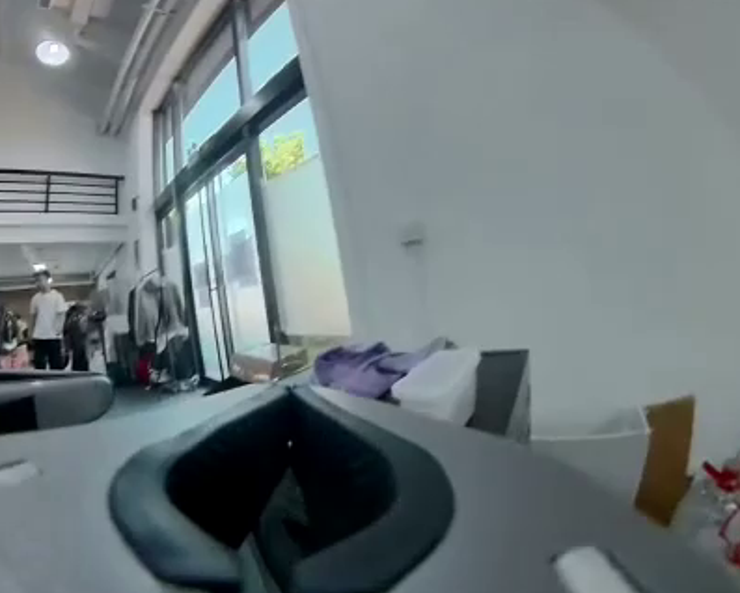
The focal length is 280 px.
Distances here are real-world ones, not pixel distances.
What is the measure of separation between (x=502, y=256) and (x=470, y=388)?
77.6 cm

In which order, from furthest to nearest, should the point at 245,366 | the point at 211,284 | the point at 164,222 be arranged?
1. the point at 164,222
2. the point at 211,284
3. the point at 245,366

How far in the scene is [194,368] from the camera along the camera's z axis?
119.20 inches

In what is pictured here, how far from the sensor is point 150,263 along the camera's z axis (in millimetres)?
3300

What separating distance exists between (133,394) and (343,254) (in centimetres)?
336.0

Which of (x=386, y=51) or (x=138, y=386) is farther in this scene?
(x=138, y=386)

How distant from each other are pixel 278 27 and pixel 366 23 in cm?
141.5

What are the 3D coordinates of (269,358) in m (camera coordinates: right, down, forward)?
(-0.588, 0.393, 1.621)

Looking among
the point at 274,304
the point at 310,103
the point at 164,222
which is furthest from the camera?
the point at 164,222

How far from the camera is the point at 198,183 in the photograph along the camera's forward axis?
261.4cm

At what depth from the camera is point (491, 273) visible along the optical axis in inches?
42.80

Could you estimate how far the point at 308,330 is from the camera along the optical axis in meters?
2.065

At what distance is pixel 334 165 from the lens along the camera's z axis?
1321mm

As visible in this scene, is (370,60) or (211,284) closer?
(370,60)

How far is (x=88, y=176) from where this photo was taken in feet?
9.762

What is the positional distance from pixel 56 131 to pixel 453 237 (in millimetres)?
6263

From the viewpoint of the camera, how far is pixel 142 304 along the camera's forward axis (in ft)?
8.447

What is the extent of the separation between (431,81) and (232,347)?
2.733 m

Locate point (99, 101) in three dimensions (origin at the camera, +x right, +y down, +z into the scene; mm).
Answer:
(-4751, -3467, 2733)

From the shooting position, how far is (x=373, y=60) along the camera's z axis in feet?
3.626

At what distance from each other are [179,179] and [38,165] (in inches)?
120.80

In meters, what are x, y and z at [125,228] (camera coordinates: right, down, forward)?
(-4.227, -1.074, 3.593)

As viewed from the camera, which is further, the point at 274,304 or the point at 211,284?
the point at 211,284
